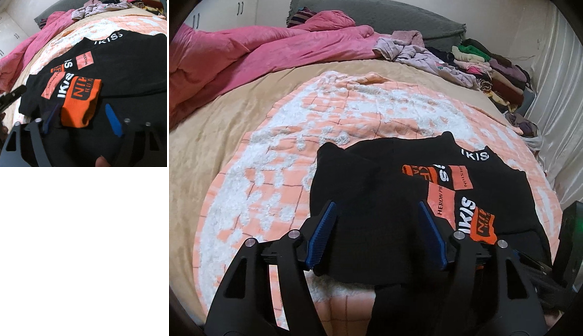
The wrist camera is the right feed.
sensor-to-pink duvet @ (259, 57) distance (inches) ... 16.0
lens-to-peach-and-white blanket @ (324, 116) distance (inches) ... 11.4
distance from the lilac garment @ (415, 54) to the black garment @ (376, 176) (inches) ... 38.1
